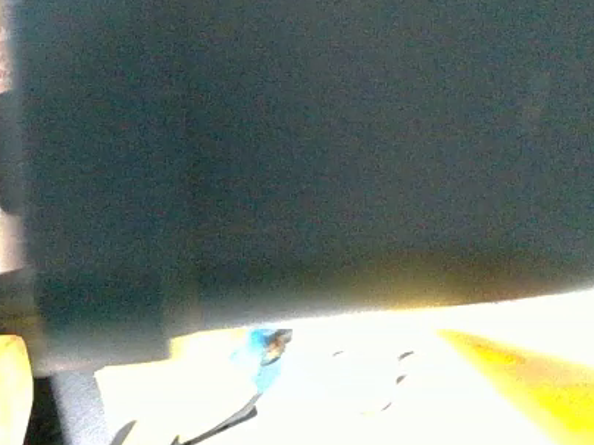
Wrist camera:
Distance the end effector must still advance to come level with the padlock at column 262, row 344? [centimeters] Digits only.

2.8

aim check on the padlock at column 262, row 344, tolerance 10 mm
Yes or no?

no

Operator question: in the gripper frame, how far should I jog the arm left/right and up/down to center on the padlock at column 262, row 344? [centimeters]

right: 1.0 and down: 2.4

